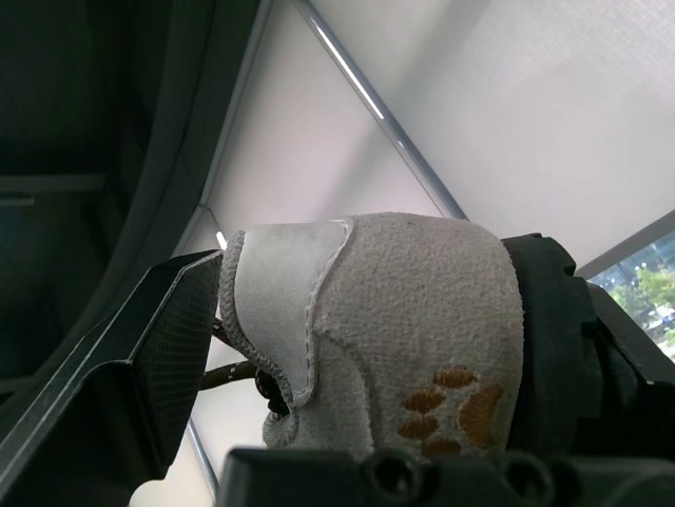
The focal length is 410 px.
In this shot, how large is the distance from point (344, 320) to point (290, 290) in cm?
1.4

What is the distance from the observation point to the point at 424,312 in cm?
6.6

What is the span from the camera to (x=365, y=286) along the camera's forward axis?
6.8 centimetres

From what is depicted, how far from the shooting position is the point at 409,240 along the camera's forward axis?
7.5 centimetres

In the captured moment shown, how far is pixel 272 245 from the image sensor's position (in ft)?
0.287

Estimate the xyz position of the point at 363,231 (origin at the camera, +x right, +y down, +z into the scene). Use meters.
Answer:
(0.005, -0.004, 0.076)

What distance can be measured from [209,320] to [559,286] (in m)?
0.073

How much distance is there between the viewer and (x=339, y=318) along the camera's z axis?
6.6 cm

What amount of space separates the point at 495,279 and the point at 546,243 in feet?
0.059

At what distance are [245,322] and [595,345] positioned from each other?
6.4cm

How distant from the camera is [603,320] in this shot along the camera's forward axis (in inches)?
2.71

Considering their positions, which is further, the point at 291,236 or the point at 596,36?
the point at 596,36

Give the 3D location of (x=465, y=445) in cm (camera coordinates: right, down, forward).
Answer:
(2.0, 3.0, 6.4)

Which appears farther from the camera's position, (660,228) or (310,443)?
(660,228)

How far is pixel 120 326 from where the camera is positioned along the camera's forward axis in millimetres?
67

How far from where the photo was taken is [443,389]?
0.209 ft

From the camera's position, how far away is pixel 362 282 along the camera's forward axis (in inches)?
2.70

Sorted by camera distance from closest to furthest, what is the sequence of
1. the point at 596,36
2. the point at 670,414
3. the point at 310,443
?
1. the point at 670,414
2. the point at 310,443
3. the point at 596,36

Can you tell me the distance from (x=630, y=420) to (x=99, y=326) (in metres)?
0.086

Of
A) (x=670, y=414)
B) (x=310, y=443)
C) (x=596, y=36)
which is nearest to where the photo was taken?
(x=670, y=414)

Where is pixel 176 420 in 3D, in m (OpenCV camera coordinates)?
(-0.029, 0.030, 0.074)

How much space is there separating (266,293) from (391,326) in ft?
0.090
